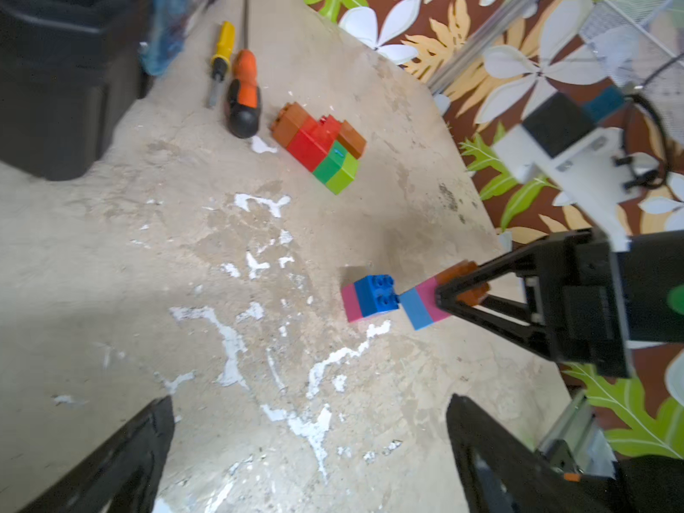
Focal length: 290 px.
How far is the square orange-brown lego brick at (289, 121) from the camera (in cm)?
29.0
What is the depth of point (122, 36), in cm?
11.7
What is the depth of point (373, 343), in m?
0.282
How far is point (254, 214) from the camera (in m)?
0.257
